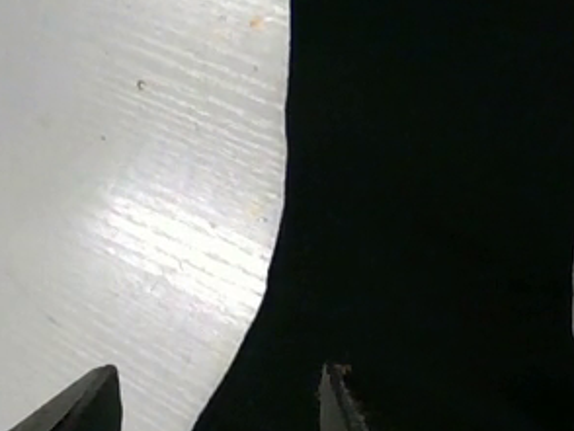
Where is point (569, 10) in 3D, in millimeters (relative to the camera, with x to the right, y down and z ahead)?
(72, -52, 207)

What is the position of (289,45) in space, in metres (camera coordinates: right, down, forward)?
(0.001, -0.050, 0.233)

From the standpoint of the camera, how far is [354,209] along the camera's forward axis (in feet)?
0.759

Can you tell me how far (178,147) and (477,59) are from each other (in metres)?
0.097

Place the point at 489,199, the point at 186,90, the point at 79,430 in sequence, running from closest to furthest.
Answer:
the point at 79,430 < the point at 489,199 < the point at 186,90

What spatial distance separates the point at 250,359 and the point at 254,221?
1.78 inches

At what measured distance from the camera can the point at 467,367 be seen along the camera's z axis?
22.2cm

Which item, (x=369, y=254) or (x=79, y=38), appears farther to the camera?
(x=79, y=38)

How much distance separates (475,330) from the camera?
0.726ft

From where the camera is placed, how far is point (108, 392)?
136 millimetres

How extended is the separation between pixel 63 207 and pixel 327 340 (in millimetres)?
105

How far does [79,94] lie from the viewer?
0.263m

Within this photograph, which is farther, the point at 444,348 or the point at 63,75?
the point at 63,75

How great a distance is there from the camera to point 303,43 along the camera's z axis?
0.231 metres

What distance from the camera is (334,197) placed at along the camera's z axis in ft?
0.765

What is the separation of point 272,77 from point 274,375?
0.307ft

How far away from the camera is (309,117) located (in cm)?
23.3

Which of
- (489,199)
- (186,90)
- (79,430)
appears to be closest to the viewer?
(79,430)

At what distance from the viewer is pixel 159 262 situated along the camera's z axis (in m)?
0.258

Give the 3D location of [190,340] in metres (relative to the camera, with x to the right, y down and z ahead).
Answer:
(-0.033, 0.043, 0.257)

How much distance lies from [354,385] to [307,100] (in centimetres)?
8.7

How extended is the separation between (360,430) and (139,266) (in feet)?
0.545

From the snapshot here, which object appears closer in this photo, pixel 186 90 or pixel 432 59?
pixel 432 59
